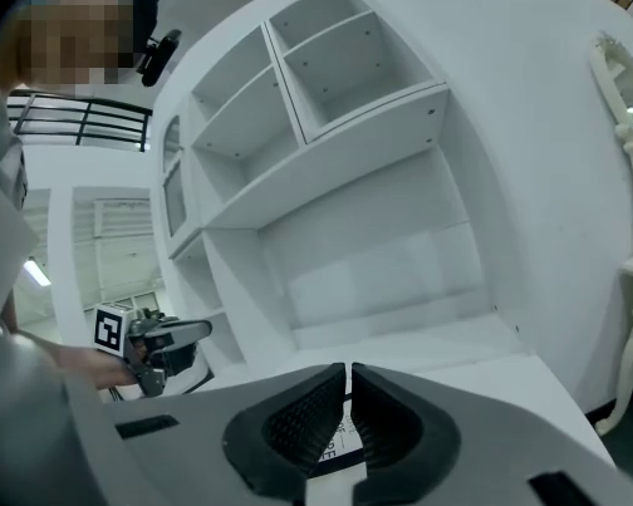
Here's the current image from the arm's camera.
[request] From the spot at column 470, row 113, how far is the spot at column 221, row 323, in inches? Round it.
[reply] Between the spot at column 470, row 113 and the spot at column 221, row 323, the distance is 39 inches.
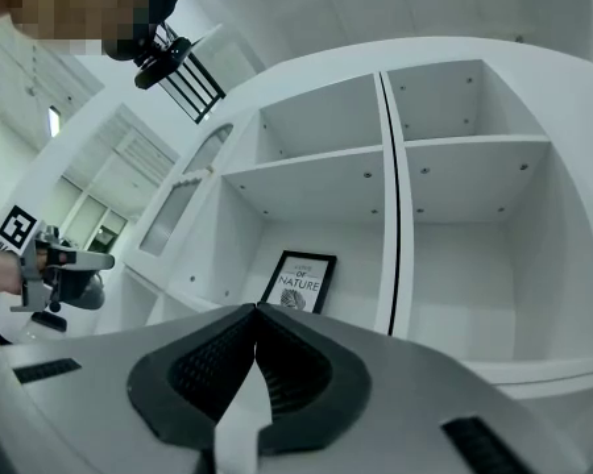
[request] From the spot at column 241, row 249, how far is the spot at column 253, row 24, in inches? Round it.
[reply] Between the spot at column 241, row 249 and the spot at column 253, row 24, the distance is 167 inches.
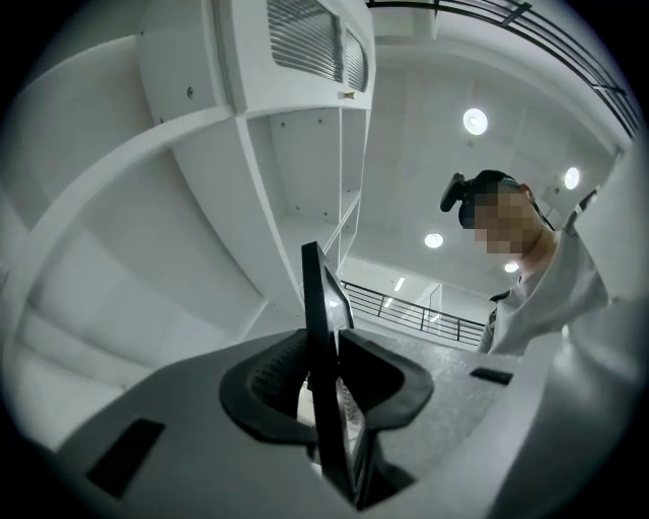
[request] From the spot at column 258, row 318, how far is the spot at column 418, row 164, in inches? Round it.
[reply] Between the spot at column 258, row 318 and the spot at column 418, row 164, the distance is 166 inches.
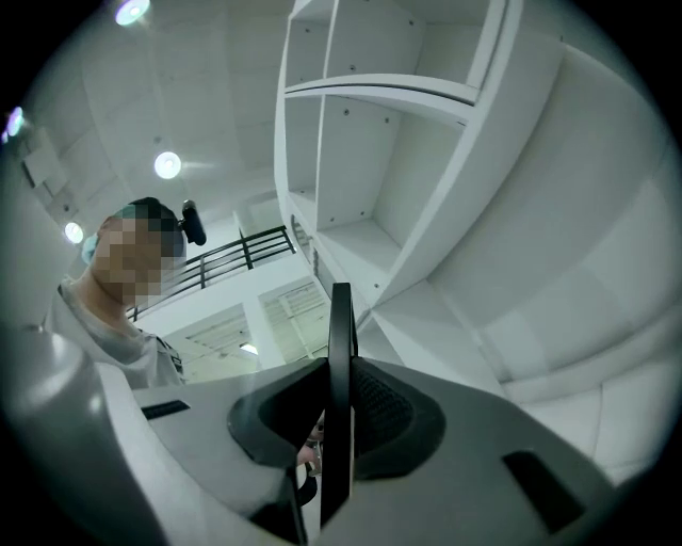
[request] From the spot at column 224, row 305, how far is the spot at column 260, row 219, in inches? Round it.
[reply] Between the spot at column 224, row 305 and the spot at column 260, row 219, the distance is 105 inches.
